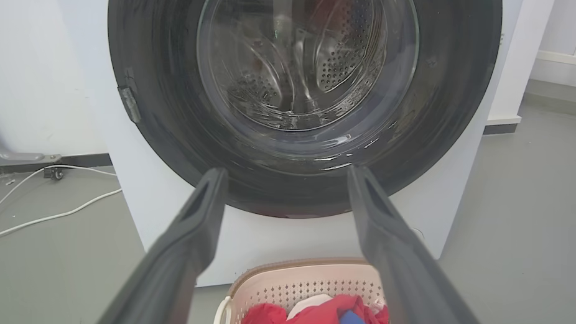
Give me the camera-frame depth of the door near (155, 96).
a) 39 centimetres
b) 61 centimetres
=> a
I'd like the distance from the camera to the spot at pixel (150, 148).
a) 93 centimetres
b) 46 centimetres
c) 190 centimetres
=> b
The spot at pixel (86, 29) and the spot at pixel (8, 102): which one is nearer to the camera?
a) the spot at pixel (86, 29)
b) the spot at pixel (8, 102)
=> a
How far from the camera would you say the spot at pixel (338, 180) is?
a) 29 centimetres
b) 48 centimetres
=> b
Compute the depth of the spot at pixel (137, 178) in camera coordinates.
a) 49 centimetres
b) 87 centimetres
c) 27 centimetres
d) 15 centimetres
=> a
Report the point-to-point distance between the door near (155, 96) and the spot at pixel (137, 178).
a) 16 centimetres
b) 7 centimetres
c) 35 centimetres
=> a
